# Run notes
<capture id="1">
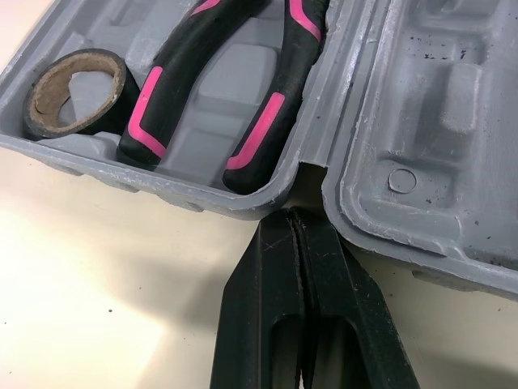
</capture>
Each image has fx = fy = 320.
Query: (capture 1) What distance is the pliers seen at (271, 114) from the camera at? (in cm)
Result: Around 8.8 centimetres
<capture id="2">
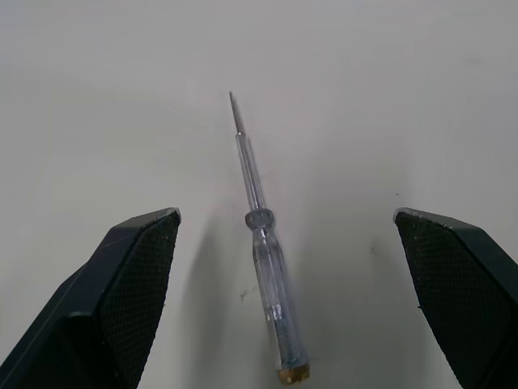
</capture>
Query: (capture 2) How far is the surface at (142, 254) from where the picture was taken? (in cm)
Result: Around 7.1 centimetres
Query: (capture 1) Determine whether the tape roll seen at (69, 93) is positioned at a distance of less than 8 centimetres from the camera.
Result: No
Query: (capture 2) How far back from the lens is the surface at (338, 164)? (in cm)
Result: Around 15.5 centimetres
